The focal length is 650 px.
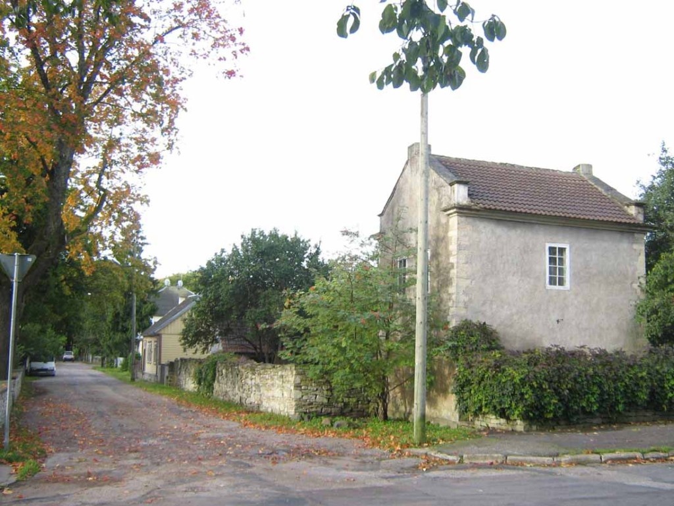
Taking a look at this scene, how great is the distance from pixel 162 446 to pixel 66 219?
769 centimetres

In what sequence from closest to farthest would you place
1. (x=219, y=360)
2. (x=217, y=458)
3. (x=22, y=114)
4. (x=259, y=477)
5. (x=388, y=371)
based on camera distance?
(x=259, y=477) → (x=217, y=458) → (x=22, y=114) → (x=388, y=371) → (x=219, y=360)

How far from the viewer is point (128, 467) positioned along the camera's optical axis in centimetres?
1084

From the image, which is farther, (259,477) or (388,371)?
(388,371)

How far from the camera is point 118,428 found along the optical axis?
1680 centimetres

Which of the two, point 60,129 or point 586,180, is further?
point 586,180

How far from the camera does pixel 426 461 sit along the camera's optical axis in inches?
451

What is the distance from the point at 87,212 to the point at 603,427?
51.0 feet

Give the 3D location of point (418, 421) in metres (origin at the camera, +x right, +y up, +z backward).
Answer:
(1.67, -3.42, -13.16)

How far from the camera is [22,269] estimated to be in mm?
12344

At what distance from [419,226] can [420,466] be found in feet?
15.8

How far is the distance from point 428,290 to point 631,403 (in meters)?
5.96

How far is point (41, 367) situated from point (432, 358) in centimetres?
4302

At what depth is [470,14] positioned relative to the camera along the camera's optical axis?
620cm

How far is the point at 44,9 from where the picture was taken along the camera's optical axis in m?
7.83

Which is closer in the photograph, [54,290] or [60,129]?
[60,129]

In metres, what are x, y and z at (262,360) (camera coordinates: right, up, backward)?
(-3.71, -5.40, -32.44)

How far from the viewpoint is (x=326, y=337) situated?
55.8ft

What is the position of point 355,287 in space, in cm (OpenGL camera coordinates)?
(49, -91, -1702)

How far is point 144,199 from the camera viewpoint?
65.9 feet

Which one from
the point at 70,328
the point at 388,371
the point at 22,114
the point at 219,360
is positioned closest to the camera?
the point at 22,114

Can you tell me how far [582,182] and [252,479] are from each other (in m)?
16.6

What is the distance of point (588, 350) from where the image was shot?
1756 cm
